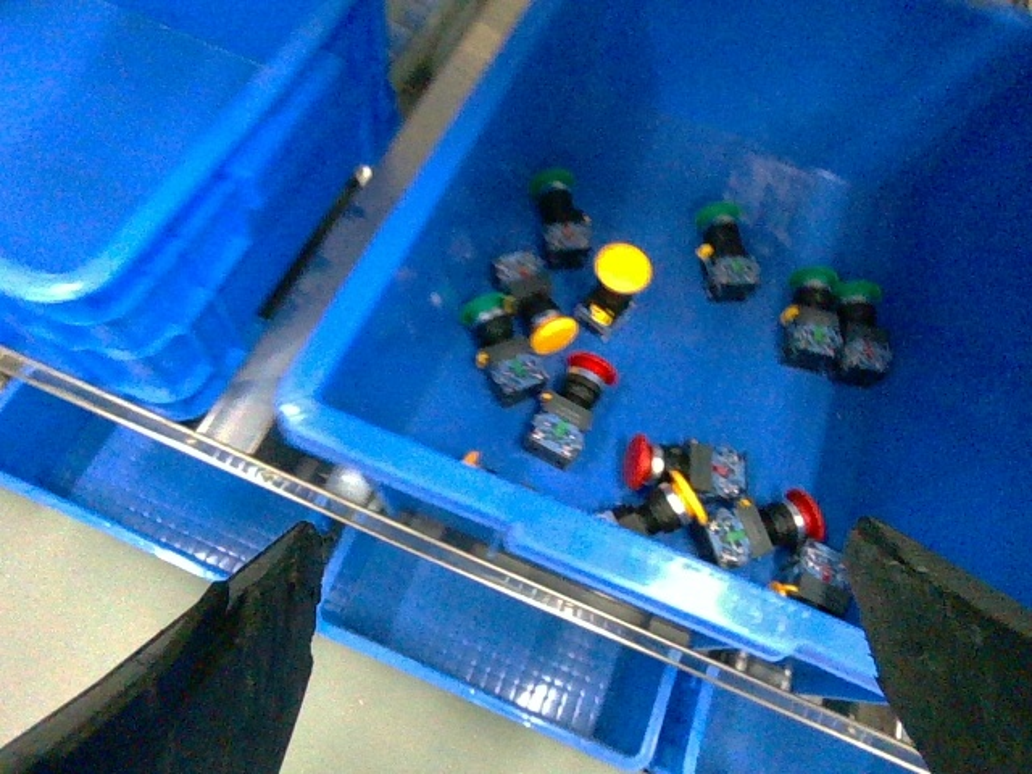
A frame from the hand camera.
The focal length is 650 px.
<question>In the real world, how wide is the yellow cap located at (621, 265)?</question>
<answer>3.9 centimeters</answer>
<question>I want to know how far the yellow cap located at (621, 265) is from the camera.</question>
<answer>42.8 centimeters</answer>
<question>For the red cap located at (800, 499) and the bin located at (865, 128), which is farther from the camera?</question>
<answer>The bin</answer>
